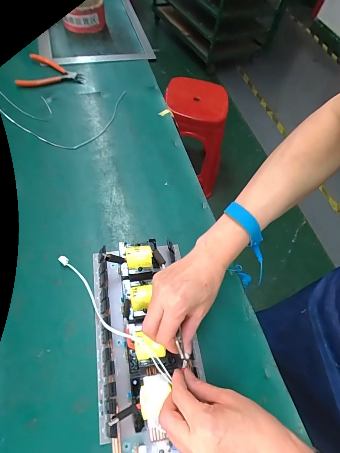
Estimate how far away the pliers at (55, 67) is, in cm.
66.0
